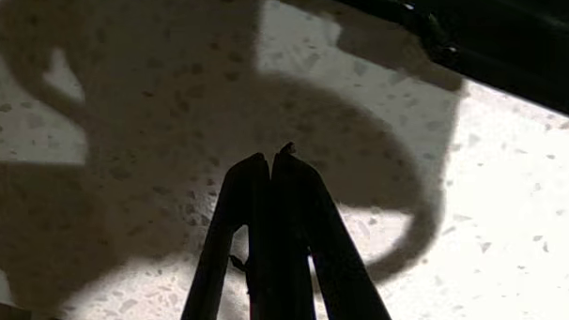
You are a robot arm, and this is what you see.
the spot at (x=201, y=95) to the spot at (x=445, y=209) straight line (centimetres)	8.0
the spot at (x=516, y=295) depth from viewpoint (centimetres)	20.2
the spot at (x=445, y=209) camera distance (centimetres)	18.7
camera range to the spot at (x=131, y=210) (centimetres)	18.6
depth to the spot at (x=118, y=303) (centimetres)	20.5
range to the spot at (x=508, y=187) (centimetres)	18.4
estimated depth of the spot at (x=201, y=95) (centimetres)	16.9
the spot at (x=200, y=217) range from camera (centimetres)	18.7
